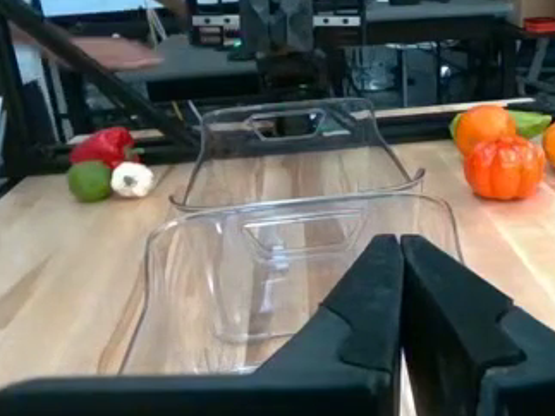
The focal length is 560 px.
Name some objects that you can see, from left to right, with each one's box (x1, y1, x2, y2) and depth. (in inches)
green avocado: [67, 160, 112, 203]; 24.7 in
red bell pepper: [70, 127, 139, 170]; 26.4 in
green avocado: [450, 110, 552, 139]; 28.5 in
orange pumpkin: [454, 105, 517, 156]; 27.0 in
orange pumpkin: [464, 136, 545, 201]; 22.1 in

